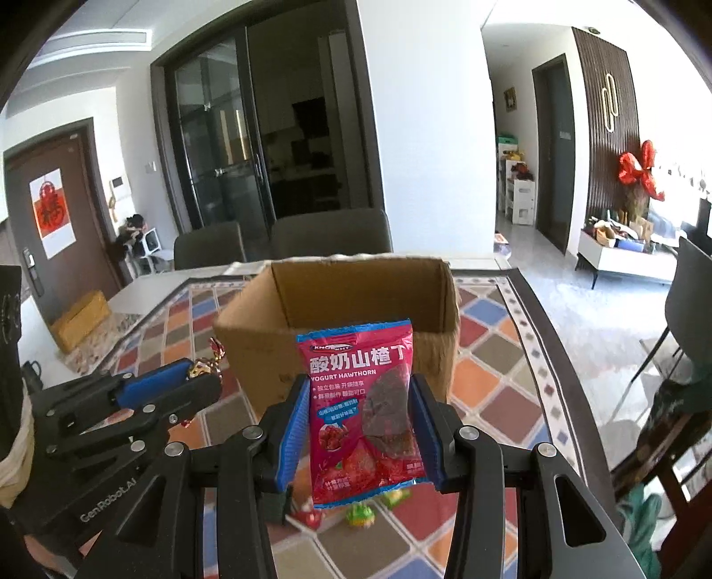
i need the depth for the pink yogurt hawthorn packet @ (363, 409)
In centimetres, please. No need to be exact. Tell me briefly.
The pink yogurt hawthorn packet @ (363, 409) appears at a camera distance of 11 centimetres.
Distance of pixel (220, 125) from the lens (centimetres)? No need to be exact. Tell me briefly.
Along the camera's viewing axis, pixel (220, 125) is 135 centimetres out.
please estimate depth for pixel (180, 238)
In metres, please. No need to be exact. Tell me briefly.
Looking through the camera, pixel (180, 238) is about 0.96 metres away.
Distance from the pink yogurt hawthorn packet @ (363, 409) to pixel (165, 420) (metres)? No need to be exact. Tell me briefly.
distance from pixel (165, 420) to the pink yogurt hawthorn packet @ (363, 409) is roughly 0.09 metres
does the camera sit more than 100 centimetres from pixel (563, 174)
Yes.
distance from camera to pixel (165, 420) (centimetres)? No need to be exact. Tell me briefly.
From where the picture was taken, pixel (165, 420) is about 9 centimetres away.
